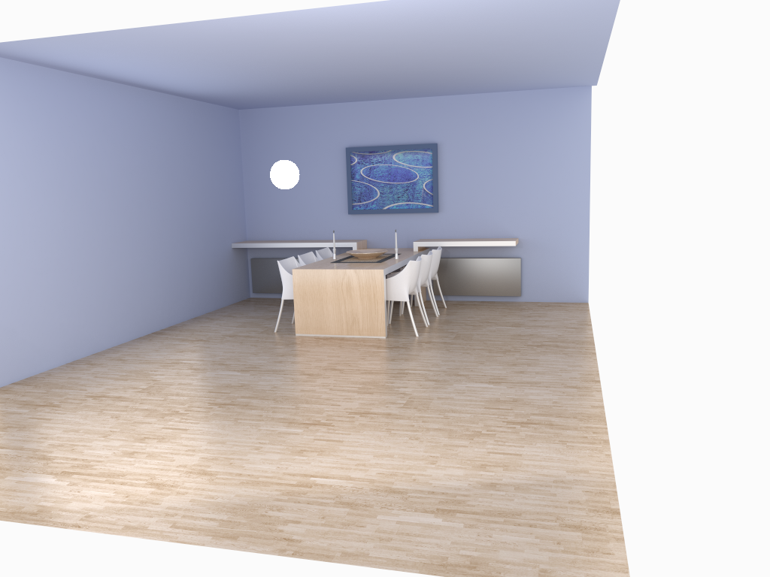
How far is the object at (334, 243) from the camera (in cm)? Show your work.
Edges: (333, 230), (334, 260)
Physical size ≈ 34.8 cm
Size in the image = sqrt((334 - 333)^2 + (260 - 230)^2) = 30 px
Focal length ≈ 670 px
Depth = focal length * physical size / size in the image = 670 * 34.8 / 30 = 777.2 cm
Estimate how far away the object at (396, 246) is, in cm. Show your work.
Edges: (396, 230), (396, 259)
Physical size ≈ 33.7 cm
Size in the image = 259 - 230 = 29 px
Depth = focal length * physical size / size in the image = 670 * 33.7 / 29 = 778.6 cm
